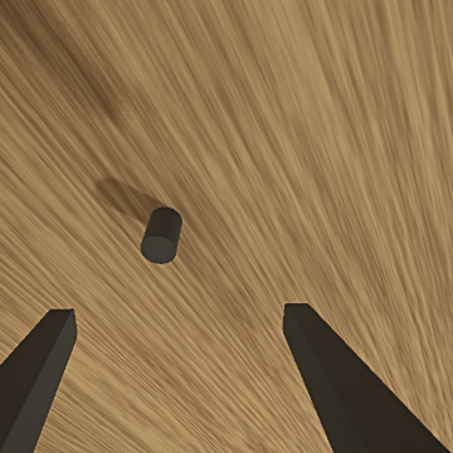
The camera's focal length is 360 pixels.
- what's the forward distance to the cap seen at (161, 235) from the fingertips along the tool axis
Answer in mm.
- The forward offset of the cap seen at (161, 235) from the gripper's fingertips along the tool axis is 46 millimetres.
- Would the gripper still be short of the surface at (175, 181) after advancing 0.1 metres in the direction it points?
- No
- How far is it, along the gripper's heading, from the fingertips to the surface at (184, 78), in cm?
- In the gripper's forward direction, the gap from the tips to the surface at (184, 78) measures 4.8 centimetres.
